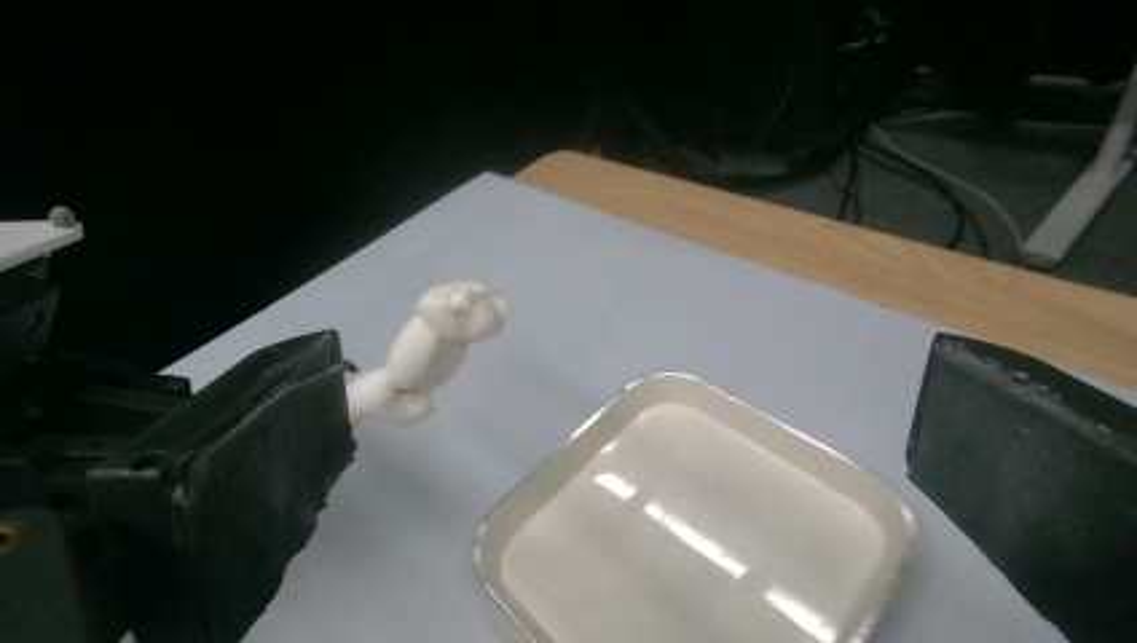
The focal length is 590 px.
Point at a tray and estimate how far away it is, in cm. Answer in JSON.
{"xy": [695, 529], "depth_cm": 26.9}
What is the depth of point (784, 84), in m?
1.407
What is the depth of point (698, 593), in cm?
24.7
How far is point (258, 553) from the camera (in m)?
0.066
